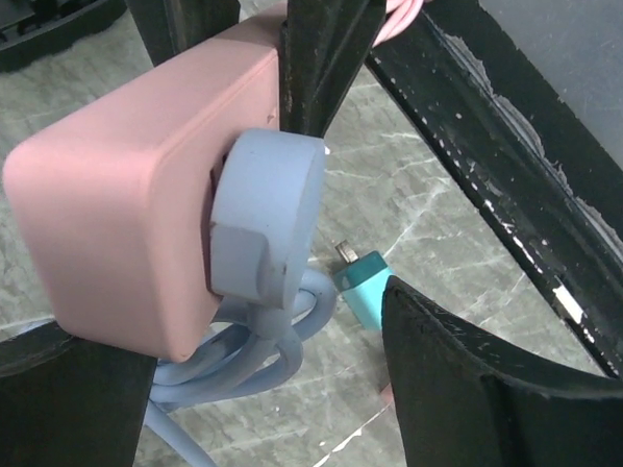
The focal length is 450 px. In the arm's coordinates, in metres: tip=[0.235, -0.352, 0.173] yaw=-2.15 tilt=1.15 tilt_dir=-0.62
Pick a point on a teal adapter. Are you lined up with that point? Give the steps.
Teal adapter: at (359, 280)
Where the gripper would land if lowered straight down: (274, 283)
Error right in the picture ≈ 0.059 m
Error up in the picture ≈ 0.021 m
Picture right, in the arm's axes = (cos(yaw), sin(yaw)) = (cos(-2.15), sin(-2.15)) = (-0.547, -0.837)
Picture up, in the arm's axes = (-sin(yaw), cos(yaw)) = (0.837, -0.547)
Move = error right · picture right + error up · picture up = 0.059 · (-0.547, -0.837) + 0.021 · (0.837, -0.547) = (-0.015, -0.061) m
Goal = tip + move = (0.235, -0.352) + (-0.015, -0.061) = (0.220, -0.413) m
Distance to move = √((-0.015)² + (-0.061)²) = 0.063 m
Lined up (within 0.02 m)? 0.063 ≥ 0.02, so no
